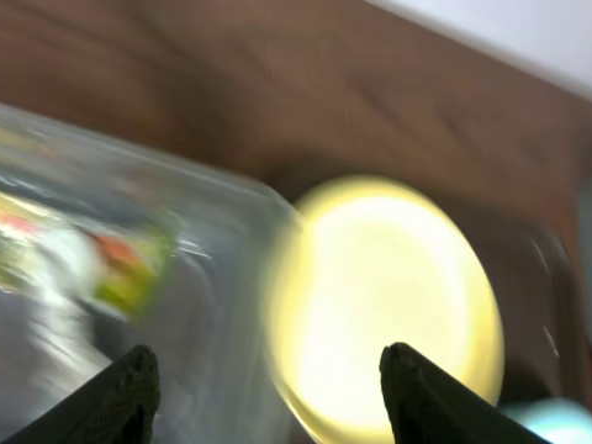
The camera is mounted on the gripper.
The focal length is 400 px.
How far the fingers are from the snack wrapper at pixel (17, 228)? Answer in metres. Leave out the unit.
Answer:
0.171
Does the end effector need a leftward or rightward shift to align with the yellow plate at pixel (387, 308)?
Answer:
right
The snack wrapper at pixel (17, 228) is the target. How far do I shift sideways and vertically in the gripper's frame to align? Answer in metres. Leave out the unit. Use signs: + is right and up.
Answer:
-0.128, -0.020
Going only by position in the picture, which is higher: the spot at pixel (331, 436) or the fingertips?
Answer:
the fingertips
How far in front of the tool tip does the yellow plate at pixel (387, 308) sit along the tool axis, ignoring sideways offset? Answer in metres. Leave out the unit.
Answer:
0.164
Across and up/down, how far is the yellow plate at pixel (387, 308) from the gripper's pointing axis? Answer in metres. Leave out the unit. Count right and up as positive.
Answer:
0.088, -0.112
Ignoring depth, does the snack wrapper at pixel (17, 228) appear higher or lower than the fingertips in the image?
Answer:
higher
